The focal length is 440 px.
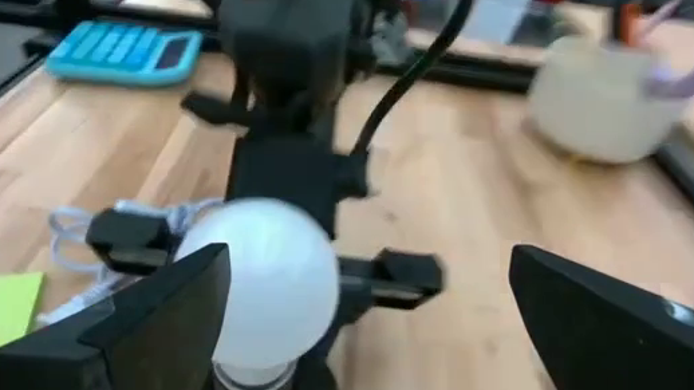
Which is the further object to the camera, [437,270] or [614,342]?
[437,270]

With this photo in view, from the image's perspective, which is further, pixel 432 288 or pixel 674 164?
pixel 674 164

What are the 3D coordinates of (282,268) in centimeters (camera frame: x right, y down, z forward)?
(-2.0, 2.3, 13.3)

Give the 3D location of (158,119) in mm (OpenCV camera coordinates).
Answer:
(-184, -73, 407)

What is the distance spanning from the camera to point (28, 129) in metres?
0.368

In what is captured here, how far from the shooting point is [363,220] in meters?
0.353

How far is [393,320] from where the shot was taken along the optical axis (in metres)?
0.291

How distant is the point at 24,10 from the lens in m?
0.495

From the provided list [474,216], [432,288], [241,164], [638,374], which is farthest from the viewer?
[474,216]

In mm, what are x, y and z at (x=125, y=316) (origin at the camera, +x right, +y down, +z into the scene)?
(-34, 18, 64)

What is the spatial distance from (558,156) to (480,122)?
88mm

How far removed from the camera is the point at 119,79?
431 mm

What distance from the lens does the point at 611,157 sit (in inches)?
17.39

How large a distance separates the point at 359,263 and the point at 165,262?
10.6cm

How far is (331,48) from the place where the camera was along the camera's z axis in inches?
7.25

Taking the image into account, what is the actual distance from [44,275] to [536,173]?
16.72 inches

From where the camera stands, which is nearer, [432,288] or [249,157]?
[249,157]

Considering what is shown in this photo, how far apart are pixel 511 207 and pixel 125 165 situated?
13.40 inches

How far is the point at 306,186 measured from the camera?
0.183 m

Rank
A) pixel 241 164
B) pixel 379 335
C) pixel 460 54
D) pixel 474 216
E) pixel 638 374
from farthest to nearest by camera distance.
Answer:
pixel 460 54, pixel 474 216, pixel 379 335, pixel 241 164, pixel 638 374

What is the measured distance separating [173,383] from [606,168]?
19.48 inches

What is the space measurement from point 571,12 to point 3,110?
89.7 centimetres

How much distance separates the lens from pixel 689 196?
438 millimetres
